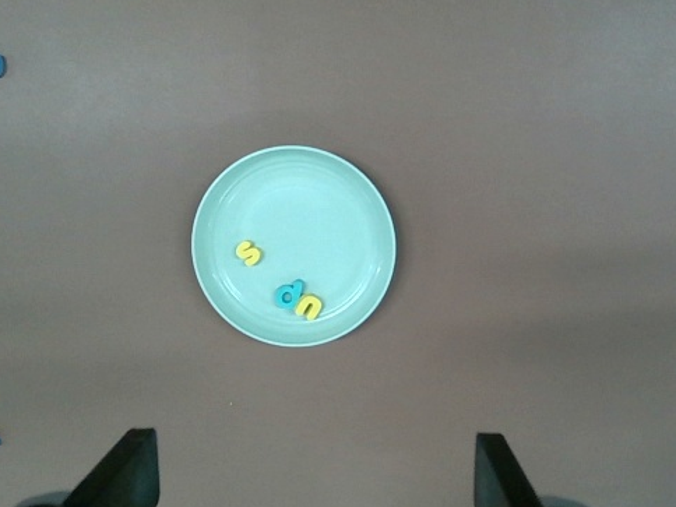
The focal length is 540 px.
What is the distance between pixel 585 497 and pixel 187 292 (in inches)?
19.27

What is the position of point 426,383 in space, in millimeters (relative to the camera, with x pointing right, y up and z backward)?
(94, -138, -572)

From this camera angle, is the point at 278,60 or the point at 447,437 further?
the point at 447,437

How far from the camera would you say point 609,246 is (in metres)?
0.534

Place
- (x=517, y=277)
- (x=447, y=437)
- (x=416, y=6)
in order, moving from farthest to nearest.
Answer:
(x=447, y=437), (x=517, y=277), (x=416, y=6)

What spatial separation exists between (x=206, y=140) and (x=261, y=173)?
0.214ft

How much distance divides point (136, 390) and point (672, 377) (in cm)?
57.4

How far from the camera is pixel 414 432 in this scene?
1.916 ft

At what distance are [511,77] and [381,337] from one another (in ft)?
0.946

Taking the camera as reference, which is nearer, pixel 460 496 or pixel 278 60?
pixel 278 60

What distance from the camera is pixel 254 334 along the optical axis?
549mm

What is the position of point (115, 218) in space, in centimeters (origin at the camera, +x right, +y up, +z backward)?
(-22.6, 3.6, -55.6)

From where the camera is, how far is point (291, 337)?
552 mm

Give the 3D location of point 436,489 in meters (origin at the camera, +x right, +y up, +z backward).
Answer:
(0.109, -0.262, -0.596)

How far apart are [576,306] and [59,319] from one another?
542 mm

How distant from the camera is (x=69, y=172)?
0.549 m

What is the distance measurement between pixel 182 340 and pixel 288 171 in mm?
213

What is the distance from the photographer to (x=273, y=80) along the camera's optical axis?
521mm

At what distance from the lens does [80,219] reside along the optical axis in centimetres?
55.8

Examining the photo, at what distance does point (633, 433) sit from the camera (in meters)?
0.571

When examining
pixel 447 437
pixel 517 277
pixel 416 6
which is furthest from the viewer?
pixel 447 437

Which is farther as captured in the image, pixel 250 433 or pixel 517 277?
pixel 250 433

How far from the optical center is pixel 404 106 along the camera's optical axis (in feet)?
1.702
